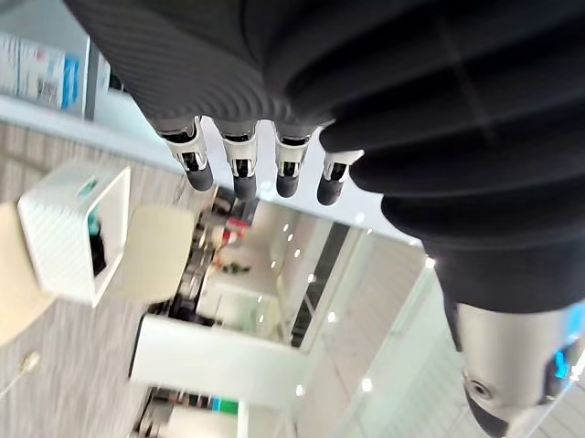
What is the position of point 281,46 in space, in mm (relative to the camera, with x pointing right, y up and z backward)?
(-3, 36, -54)

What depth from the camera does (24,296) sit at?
673mm

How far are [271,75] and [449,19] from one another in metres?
0.036

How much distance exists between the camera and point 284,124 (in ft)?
0.319

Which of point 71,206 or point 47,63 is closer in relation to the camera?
point 47,63

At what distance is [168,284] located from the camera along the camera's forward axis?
39.15 inches

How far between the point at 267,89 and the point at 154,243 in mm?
1005

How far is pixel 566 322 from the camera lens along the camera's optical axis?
10.4 cm

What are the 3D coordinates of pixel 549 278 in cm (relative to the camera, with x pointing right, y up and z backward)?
(7.6, -1.5, -8.3)

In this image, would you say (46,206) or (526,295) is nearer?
(526,295)

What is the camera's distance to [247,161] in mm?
155

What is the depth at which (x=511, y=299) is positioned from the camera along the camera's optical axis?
0.308ft

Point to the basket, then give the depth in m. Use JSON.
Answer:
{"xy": [65, 228], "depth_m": 0.603}

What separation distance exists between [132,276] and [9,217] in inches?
16.53

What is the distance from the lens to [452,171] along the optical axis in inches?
2.37

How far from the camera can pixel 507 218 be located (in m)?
0.065

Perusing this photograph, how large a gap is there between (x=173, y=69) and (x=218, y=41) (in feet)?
0.053

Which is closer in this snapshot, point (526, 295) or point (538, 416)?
point (526, 295)
